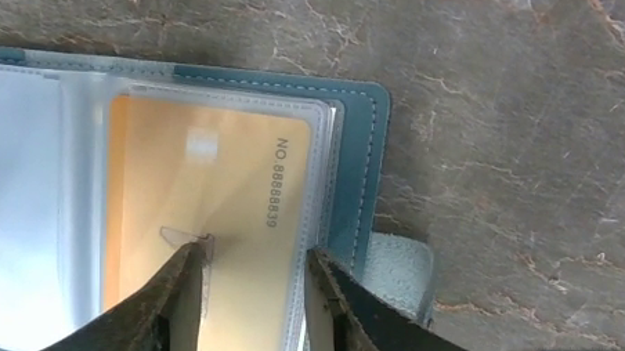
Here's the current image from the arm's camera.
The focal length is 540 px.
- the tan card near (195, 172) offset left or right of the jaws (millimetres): left: 15
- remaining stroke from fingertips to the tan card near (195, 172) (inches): 0.8
